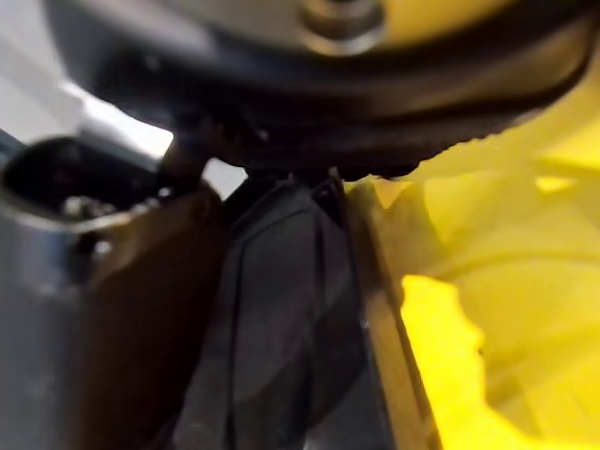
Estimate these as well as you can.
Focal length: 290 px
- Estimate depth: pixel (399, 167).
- 9.9 centimeters
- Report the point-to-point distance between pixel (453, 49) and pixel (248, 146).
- 4.0 centimeters
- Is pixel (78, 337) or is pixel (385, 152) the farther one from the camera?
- pixel (385, 152)
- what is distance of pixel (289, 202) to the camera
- 15.6 centimeters
